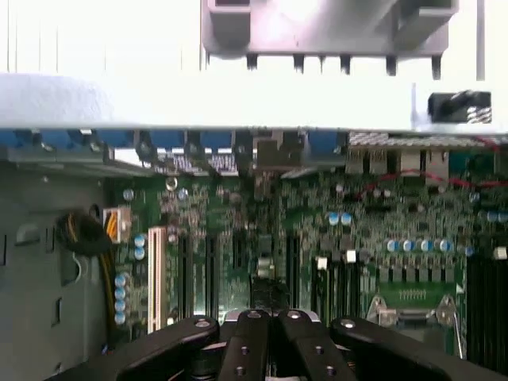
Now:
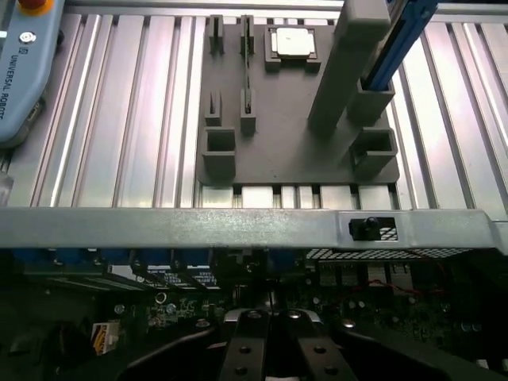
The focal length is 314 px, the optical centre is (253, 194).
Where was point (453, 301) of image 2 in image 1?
[483, 191]
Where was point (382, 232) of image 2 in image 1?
[469, 113]
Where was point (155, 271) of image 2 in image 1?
[162, 156]
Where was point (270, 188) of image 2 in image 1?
[291, 59]
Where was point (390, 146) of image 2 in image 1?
[450, 1]
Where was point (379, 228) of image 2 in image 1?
[468, 107]
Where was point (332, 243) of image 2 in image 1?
[404, 125]
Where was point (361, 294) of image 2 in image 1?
[388, 182]
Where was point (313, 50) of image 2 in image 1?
out of view
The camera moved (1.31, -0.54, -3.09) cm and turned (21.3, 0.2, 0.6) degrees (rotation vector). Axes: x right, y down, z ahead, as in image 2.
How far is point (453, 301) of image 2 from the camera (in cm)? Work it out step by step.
Match in image 1: (483, 191)
Lens distortion: small
Corrected for the turn = (483, 191) rotated by (-21.3, -0.2, -0.6) degrees = (497, 310)
Shift in x = 497 - 453 = 44 px
Pixels from centre = 497 - 253 = 244 px
Depth = (focal length × move right - pixels from centre × move ahead) / shift = (314 × 1.31 - 244 × (-3.09)) / 44 = (411.34 - (-753.96)) / 44 = 1165.3 / 44 = 26.5 cm
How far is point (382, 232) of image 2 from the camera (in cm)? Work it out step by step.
Match in image 1: (469, 113)
Lens distortion: small
Corrected for the turn = (469, 113) rotated by (-21.3, -0.2, -0.6) degrees = (462, 229)
Shift in x = 462 - 382 = 80 px
Pixels from centre = 462 - 253 = 209 px
Depth = (focal length × move right - pixels from centre × move ahead) / shift = (314 × 1.31 - 209 × (-3.09)) / 80 = (411.34 - (-645.81)) / 80 = 1057.15 / 80 = 13.2 cm
